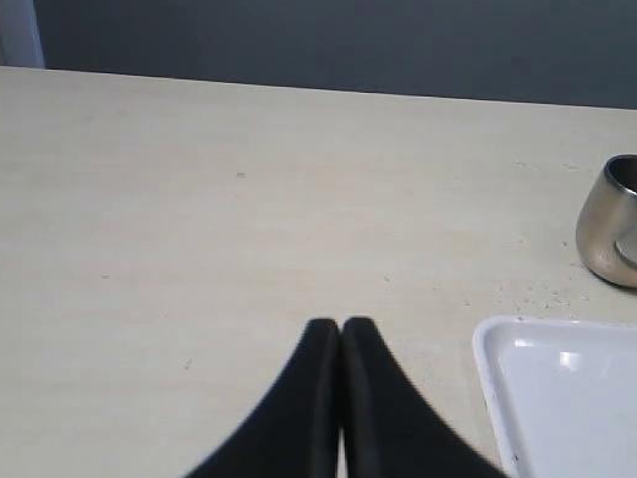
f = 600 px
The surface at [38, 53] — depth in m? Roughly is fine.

Around 0.87 m.

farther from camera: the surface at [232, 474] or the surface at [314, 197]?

The surface at [314, 197].

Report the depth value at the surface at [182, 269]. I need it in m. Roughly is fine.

Around 0.42 m.

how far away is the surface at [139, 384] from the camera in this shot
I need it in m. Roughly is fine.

Around 0.34 m.

